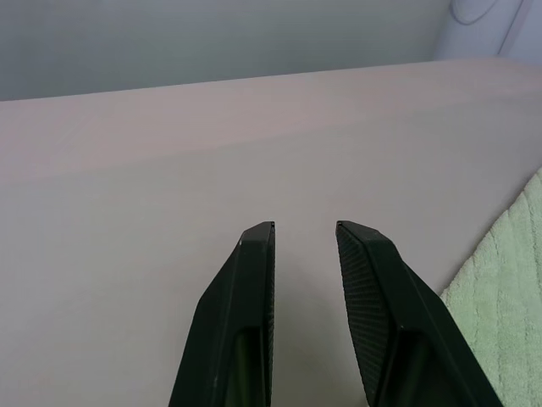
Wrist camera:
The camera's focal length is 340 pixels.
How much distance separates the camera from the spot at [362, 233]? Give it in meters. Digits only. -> 0.08
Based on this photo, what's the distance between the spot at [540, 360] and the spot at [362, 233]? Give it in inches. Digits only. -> 5
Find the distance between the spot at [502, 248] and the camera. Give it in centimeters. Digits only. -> 19
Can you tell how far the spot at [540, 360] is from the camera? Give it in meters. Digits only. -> 0.13
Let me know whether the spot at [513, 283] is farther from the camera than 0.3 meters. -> no
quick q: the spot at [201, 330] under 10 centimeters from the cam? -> yes
